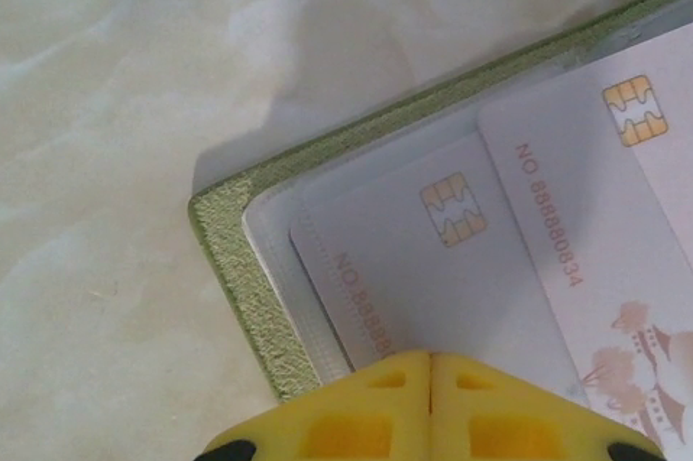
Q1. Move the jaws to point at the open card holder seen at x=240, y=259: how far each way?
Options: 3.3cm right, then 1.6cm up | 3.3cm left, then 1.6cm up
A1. 3.3cm left, then 1.6cm up

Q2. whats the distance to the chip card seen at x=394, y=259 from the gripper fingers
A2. 2.1cm

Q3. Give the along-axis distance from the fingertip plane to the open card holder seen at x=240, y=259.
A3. 1.2cm

